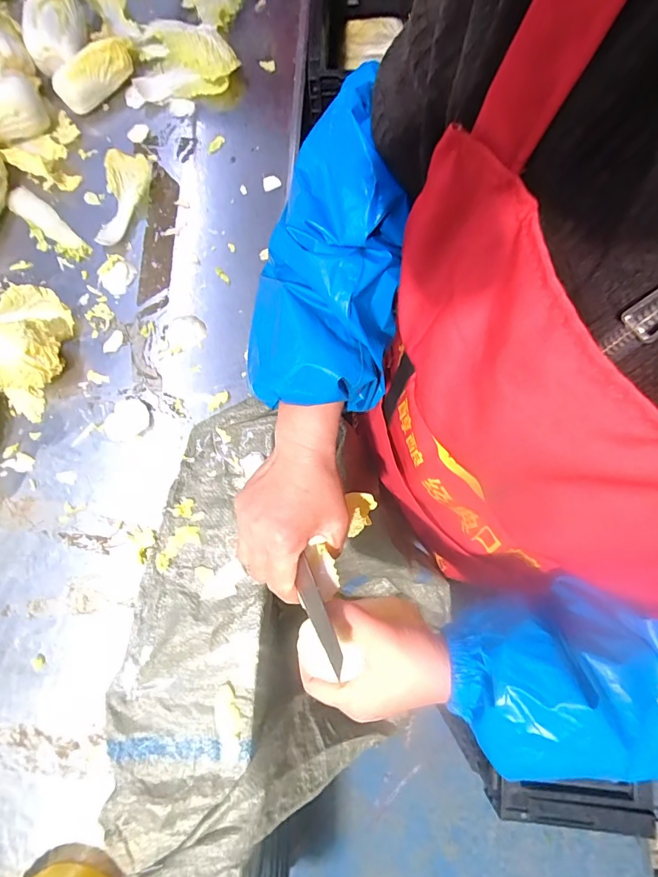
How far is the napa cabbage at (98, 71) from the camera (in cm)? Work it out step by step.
Edge pixels: (61, 100), (131, 44)
Real span ~ 11.8 cm
Span in the image = sqrt((131 - 61)**2 + (100 - 44)**2) = 90 px
Focal length ~ 430 px
Depth = focal length * real span / span in the image = 430 * 11.8 / 90 = 56.4 cm
